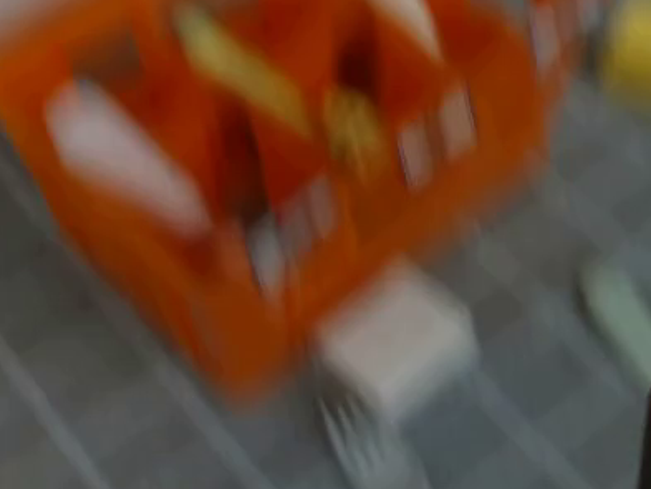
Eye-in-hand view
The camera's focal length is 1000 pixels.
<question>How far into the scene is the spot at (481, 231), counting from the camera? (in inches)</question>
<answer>Approximately 18.2 in.</answer>
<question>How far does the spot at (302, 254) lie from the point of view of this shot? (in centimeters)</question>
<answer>Approximately 39.5 cm.</answer>
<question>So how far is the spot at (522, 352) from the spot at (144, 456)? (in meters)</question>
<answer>Approximately 0.165 m.</answer>
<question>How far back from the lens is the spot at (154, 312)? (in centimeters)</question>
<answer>Approximately 43.3 cm.</answer>
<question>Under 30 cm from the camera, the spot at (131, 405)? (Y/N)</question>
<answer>N.</answer>
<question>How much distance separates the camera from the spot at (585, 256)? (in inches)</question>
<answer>Approximately 17.9 in.</answer>
